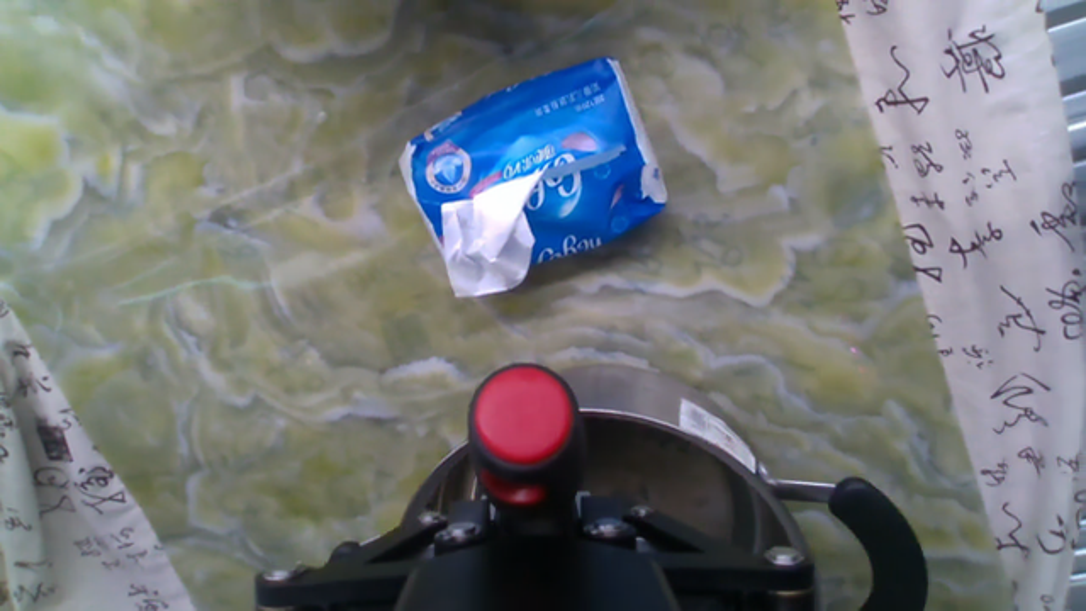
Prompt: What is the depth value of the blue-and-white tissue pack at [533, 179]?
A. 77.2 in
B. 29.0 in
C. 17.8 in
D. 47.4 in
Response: C

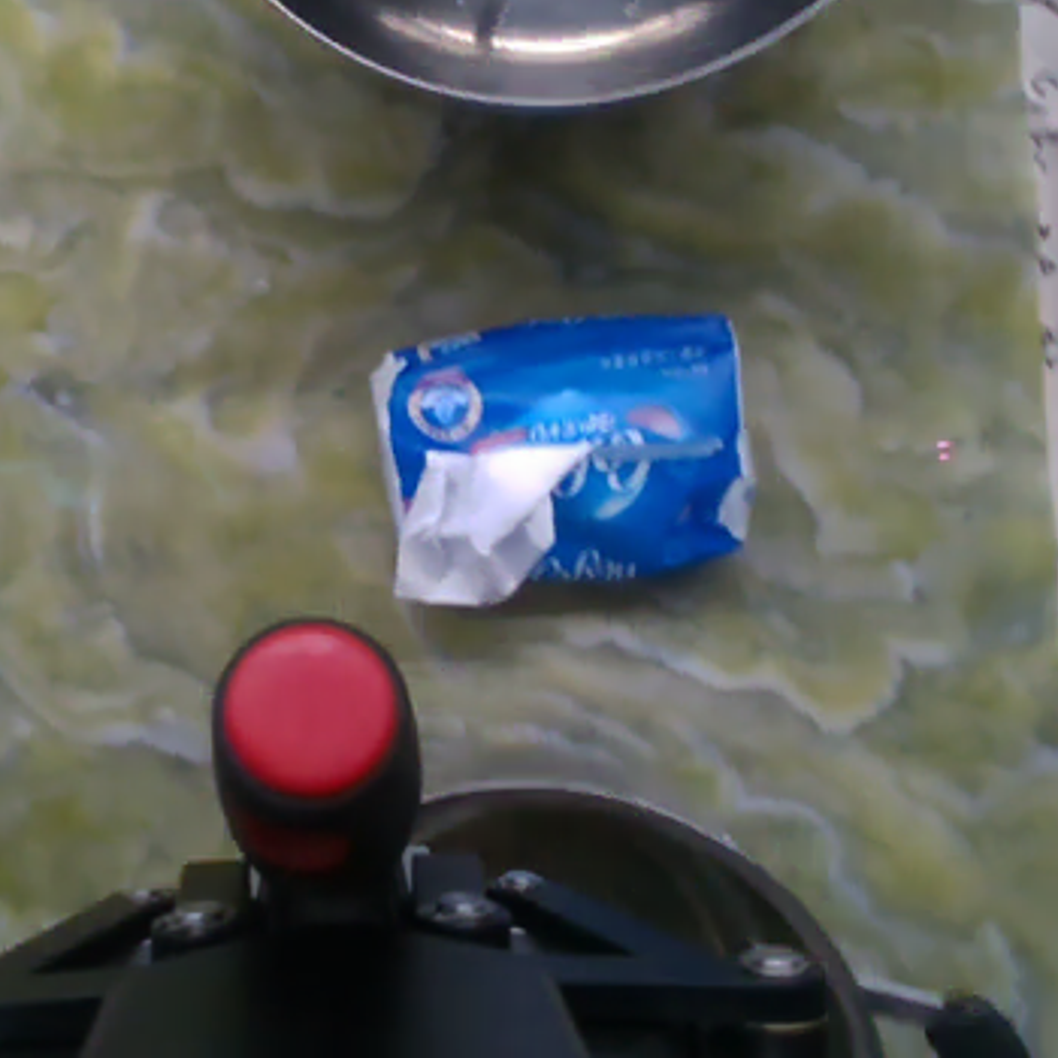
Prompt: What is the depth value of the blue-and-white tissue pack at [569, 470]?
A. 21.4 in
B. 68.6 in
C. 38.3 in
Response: A

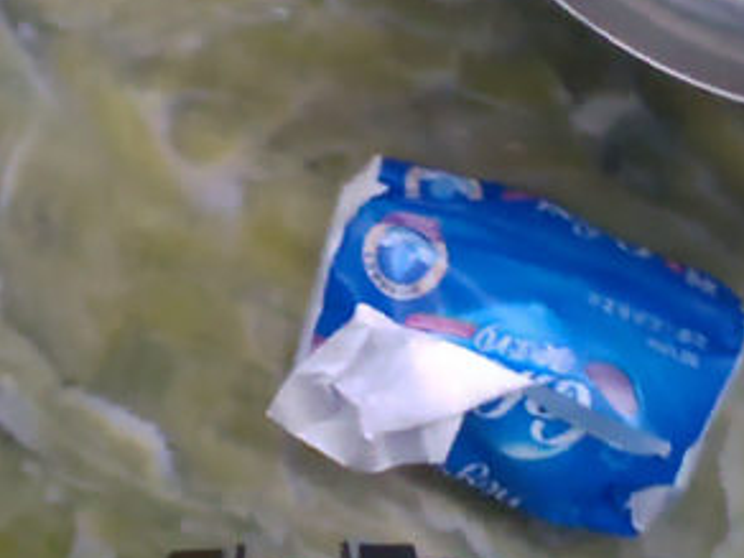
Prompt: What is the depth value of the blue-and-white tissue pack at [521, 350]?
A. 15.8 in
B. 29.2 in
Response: A

